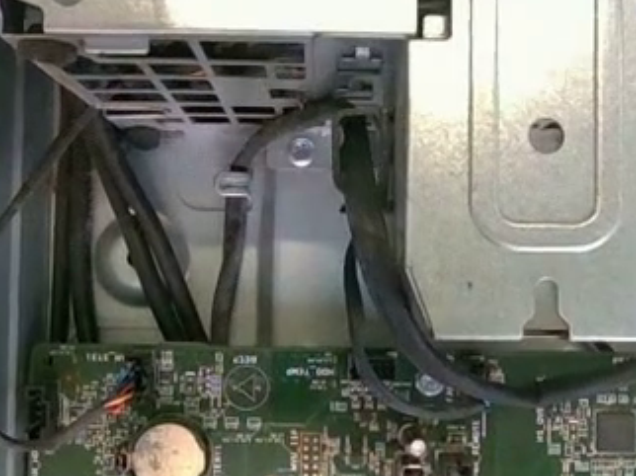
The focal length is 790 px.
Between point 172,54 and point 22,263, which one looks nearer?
point 172,54

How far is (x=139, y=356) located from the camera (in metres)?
0.216

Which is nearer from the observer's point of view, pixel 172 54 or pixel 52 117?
pixel 172 54

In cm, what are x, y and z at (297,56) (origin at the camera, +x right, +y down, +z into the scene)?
(-0.4, -3.6, 15.4)

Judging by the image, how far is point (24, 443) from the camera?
0.632ft

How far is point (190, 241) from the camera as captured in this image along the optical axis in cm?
23.4

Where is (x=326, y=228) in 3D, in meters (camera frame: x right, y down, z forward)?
(0.003, -0.003, 0.232)

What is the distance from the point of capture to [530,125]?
13.7cm

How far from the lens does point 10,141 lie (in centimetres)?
20.7

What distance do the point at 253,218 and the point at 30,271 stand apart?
0.065m

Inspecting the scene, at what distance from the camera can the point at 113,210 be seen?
0.226 m

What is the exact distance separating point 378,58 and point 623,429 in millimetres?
131

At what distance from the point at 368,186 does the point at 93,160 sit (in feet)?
0.353

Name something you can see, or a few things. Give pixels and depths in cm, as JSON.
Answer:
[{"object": "coin cell battery", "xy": [168, 457], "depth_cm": 20.9}]

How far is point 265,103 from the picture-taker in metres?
0.198

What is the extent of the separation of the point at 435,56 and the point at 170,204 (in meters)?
0.119

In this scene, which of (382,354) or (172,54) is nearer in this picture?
(172,54)

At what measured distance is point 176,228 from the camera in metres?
0.235
